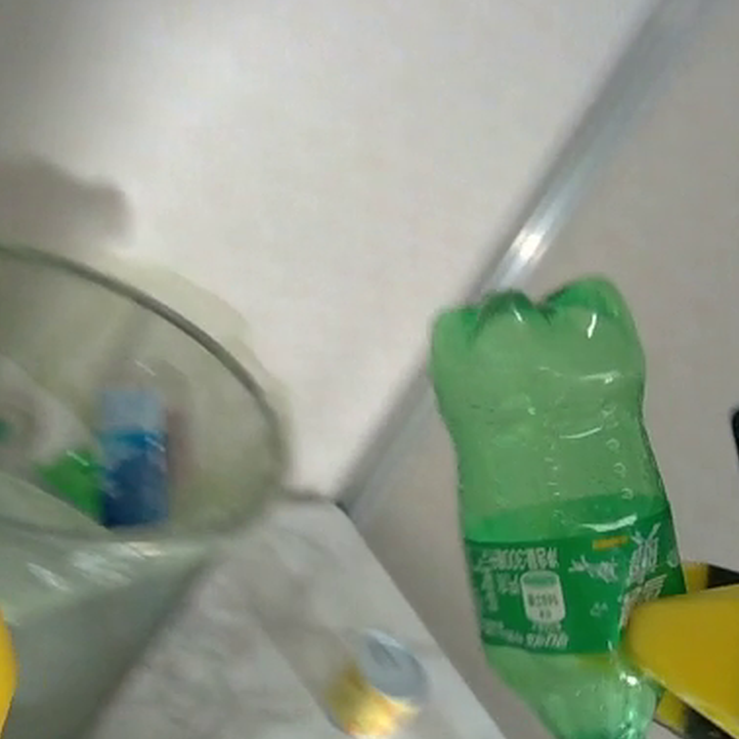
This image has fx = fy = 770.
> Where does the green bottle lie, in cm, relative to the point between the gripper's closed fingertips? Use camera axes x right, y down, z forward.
[4.9, 0.3, 11.2]
